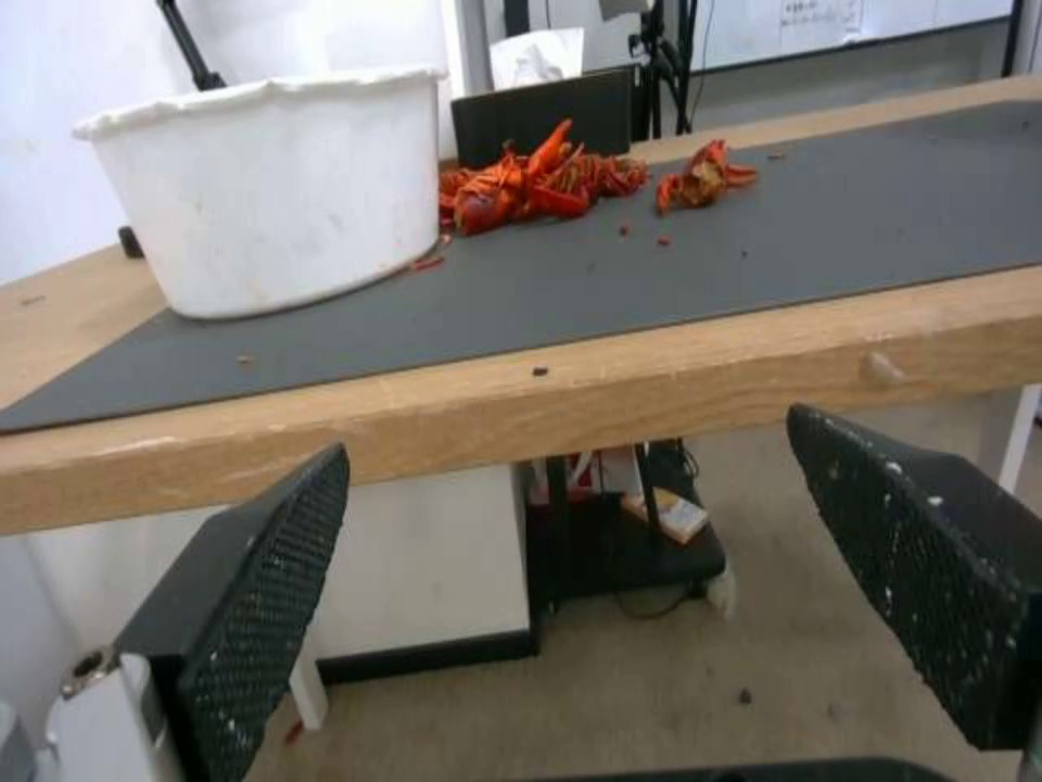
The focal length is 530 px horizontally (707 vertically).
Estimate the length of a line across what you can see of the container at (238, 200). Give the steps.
True size ≈ 18.2 cm
Edges: (131, 221), (437, 163)
Apparent size = √((437 - 131)² + (221 - 163)²) = 311 px
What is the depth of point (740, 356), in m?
0.185
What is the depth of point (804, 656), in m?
1.025
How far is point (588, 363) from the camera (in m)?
0.198
